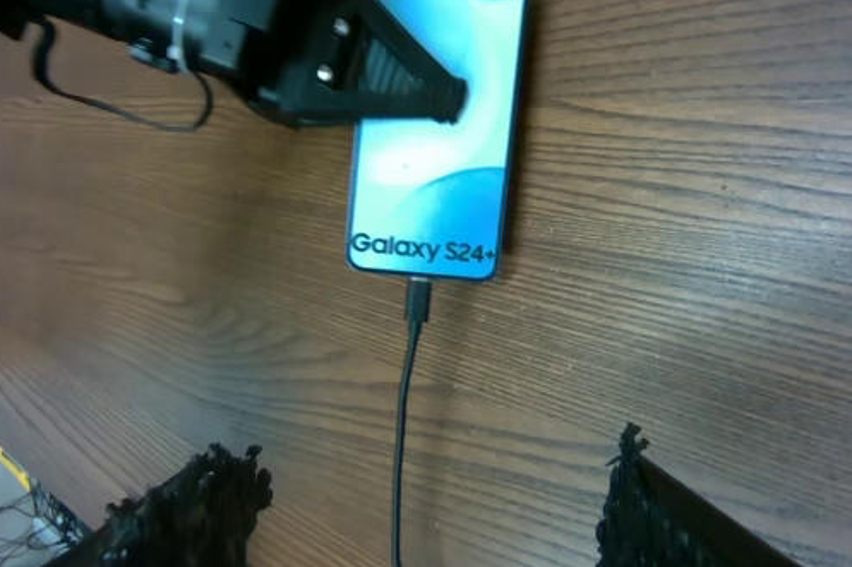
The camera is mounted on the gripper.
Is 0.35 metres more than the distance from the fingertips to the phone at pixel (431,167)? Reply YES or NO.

YES

